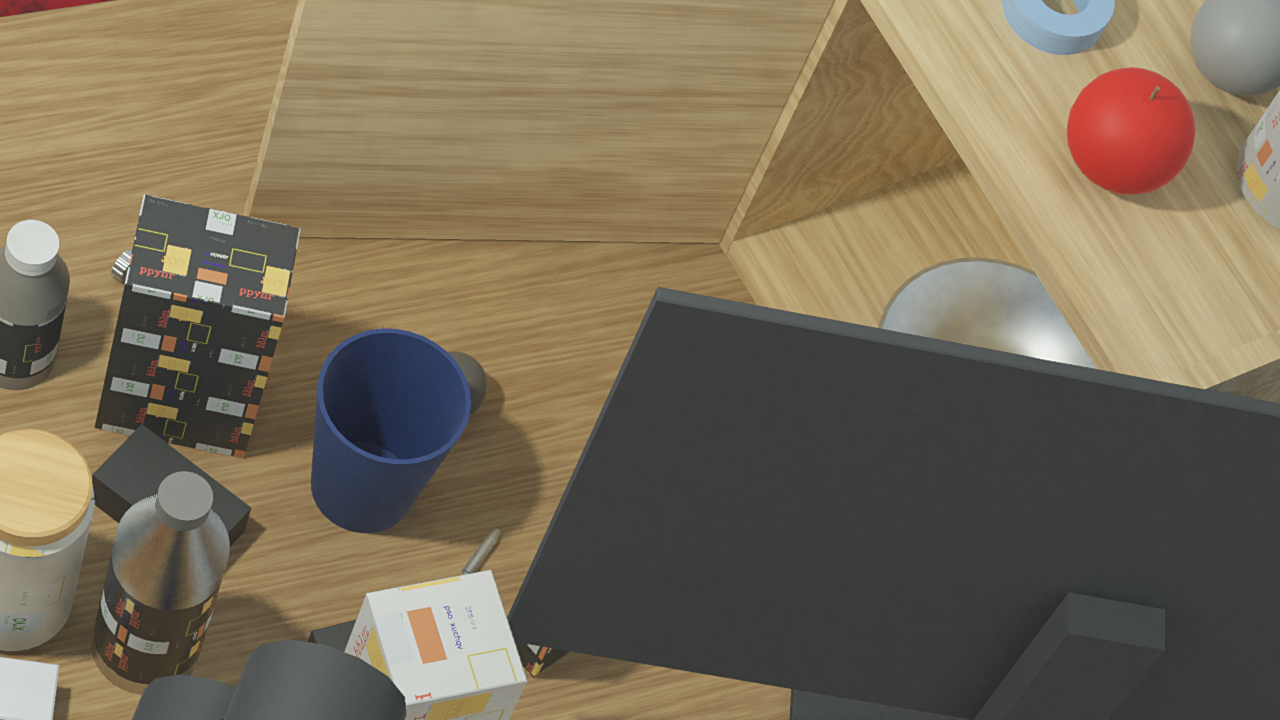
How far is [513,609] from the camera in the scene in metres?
2.020

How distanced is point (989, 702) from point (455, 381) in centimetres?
36.6

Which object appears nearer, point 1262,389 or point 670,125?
point 1262,389

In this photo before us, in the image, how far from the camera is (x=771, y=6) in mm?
2116

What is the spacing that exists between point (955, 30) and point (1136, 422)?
1.209 ft

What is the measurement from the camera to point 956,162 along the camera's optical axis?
2410 millimetres

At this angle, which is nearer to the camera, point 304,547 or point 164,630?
point 164,630

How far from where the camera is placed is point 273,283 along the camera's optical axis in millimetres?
2057

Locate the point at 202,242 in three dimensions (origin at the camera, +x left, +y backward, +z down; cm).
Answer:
(25.1, -205.9, -6.7)

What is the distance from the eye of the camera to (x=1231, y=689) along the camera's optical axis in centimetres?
203.5

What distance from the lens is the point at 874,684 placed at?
81.18 inches

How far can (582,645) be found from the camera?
2046 millimetres

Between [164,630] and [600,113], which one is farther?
[600,113]

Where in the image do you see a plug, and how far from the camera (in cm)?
(481, 552), 218.8 cm

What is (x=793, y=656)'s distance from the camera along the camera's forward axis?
6.690 ft

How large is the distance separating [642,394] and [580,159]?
0.457 meters

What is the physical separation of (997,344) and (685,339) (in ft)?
2.024

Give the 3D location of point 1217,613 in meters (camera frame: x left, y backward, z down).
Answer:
(-0.315, -1.959, 0.138)
